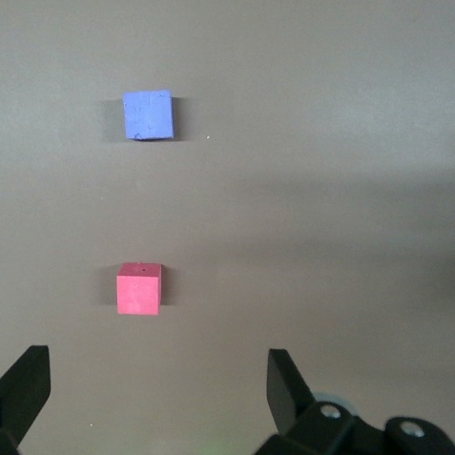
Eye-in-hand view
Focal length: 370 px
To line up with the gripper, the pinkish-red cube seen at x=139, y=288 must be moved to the right in this image.
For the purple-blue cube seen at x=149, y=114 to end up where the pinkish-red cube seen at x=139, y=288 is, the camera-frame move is 0.018m to the left, 0.234m down and 0.052m forward.
